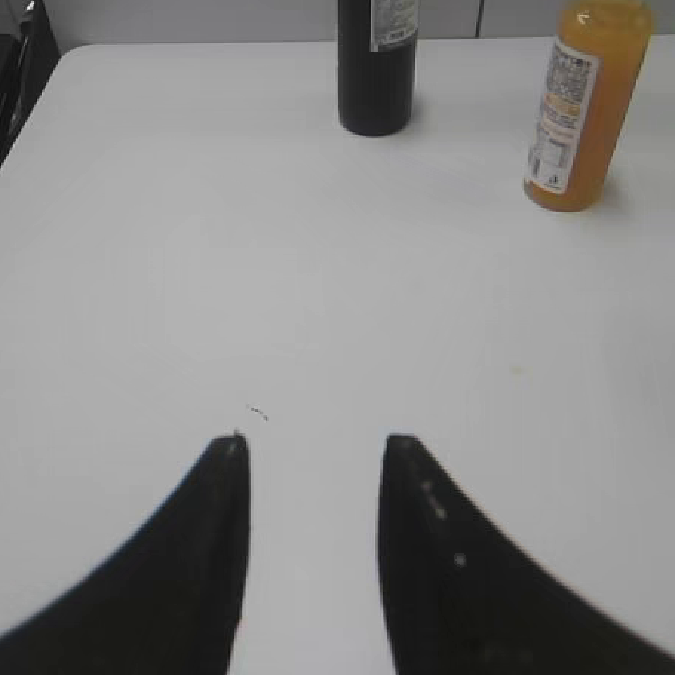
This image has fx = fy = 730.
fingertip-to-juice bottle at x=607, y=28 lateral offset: 6.6 in right
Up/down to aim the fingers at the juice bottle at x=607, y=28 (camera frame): up
